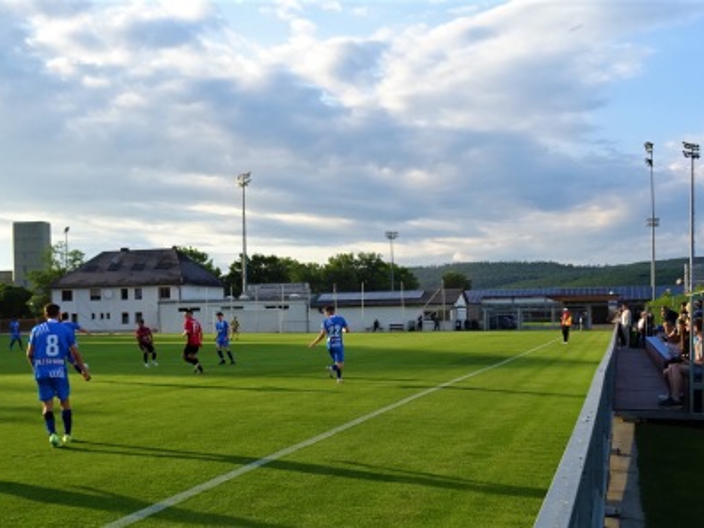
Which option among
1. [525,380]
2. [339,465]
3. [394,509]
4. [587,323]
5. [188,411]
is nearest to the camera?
[394,509]

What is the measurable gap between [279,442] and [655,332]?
86.5 feet

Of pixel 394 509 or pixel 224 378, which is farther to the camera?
pixel 224 378

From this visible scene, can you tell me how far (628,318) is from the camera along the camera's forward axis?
34050 mm

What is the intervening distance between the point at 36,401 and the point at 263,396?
170 inches

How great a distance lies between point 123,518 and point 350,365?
17894mm

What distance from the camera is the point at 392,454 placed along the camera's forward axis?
9658 millimetres

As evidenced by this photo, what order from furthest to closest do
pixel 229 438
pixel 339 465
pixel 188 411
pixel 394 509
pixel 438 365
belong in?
pixel 438 365 > pixel 188 411 > pixel 229 438 > pixel 339 465 > pixel 394 509

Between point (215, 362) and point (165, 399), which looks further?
point (215, 362)

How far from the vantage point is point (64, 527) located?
6.57 m

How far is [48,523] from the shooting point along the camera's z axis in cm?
668

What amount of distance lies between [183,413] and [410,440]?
15.5ft

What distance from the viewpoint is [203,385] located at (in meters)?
19.0

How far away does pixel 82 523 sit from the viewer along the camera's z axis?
6.69 meters

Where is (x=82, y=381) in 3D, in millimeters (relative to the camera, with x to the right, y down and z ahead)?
(-6600, 2890, 20462)

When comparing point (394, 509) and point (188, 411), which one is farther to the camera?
point (188, 411)

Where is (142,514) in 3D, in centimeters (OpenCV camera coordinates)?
(-175, 210, 699)

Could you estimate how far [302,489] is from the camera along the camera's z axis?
783 cm

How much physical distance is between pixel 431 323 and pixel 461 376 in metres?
54.4

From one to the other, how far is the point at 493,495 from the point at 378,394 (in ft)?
28.5

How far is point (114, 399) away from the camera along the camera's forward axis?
53.5ft

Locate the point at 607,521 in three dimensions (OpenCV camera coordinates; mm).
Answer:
(2311, 2337, 7652)

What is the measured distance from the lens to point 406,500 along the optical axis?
7.46 meters
